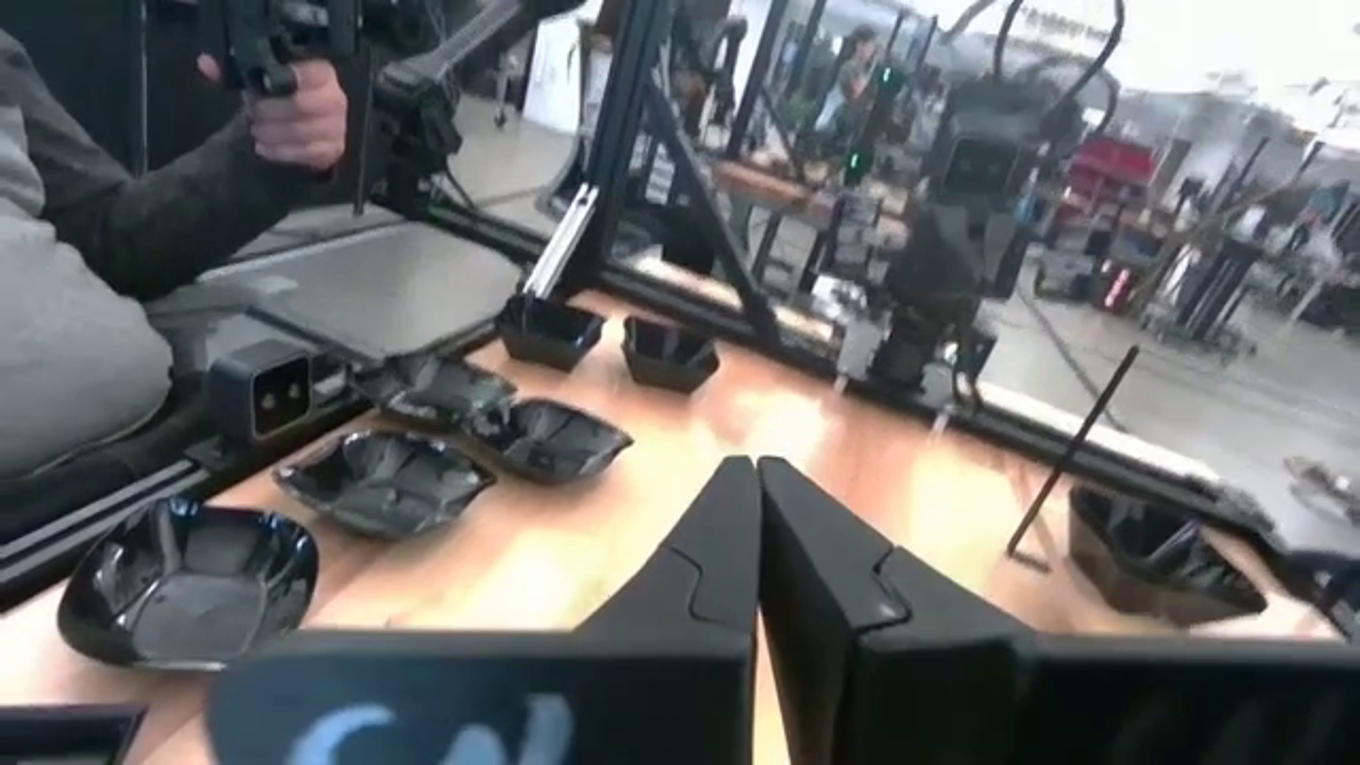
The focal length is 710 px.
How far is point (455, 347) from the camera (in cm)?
53.5
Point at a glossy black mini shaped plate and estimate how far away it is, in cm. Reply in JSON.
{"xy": [192, 587], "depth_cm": 27.4}
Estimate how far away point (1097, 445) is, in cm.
65.7
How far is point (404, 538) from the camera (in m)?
0.34
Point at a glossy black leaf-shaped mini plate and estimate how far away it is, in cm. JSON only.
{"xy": [555, 445], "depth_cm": 42.3}
